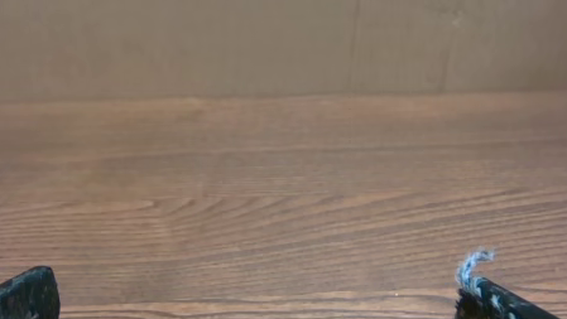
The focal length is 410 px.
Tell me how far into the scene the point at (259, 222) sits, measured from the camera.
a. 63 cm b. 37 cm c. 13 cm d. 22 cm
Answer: b. 37 cm
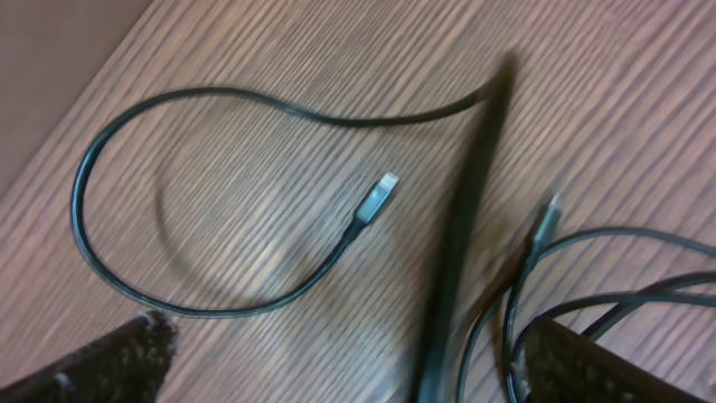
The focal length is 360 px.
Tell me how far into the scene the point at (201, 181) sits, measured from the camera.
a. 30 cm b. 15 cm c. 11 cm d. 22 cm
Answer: d. 22 cm
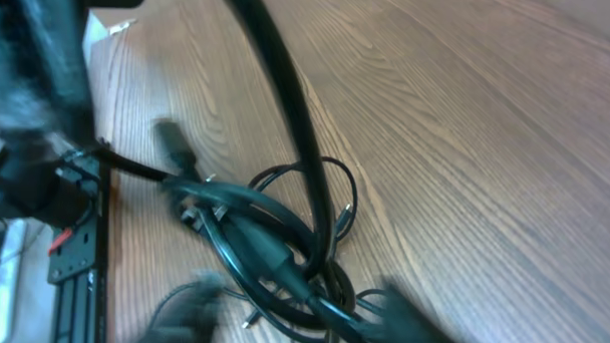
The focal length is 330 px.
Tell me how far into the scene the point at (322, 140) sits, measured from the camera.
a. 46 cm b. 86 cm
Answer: a. 46 cm
